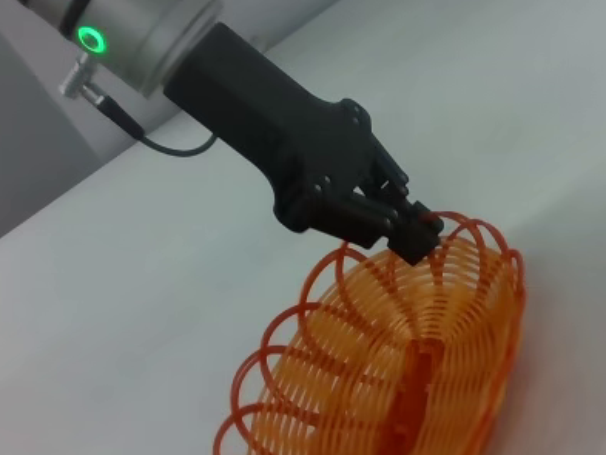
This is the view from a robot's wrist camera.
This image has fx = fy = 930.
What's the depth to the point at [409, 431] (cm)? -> It's about 47.2 cm away.
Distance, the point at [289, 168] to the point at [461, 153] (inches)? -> Around 9.6 in.
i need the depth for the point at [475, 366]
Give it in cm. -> Around 46.7 cm.
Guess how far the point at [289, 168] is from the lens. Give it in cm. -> The point at [289, 168] sits about 43.5 cm away.
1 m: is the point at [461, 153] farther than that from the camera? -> No.
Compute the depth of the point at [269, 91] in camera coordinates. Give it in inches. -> I'd estimate 17.0 in.
